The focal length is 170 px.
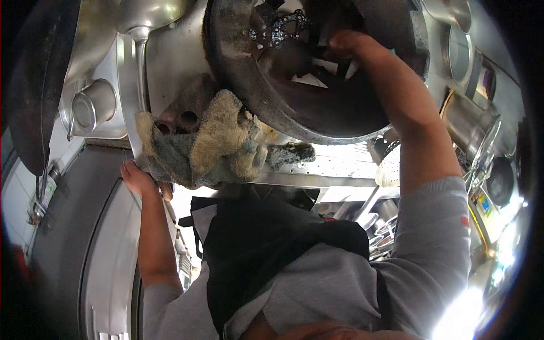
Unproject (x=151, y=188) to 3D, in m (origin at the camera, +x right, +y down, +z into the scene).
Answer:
(-0.275, 0.066, 0.356)

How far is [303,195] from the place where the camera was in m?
0.463

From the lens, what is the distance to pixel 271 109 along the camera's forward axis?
0.765 ft

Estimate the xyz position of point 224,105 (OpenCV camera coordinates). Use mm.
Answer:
(-53, -73, 215)

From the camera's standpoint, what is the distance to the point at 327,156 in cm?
47.0

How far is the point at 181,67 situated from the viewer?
275 millimetres

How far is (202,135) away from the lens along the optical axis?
20.5cm

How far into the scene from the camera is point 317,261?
0.181 metres

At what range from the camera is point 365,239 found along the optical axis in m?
0.176

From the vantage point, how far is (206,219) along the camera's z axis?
42.7 cm

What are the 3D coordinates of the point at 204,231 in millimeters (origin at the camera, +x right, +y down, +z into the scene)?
(-163, 189, 424)

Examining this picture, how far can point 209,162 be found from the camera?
22.6 cm
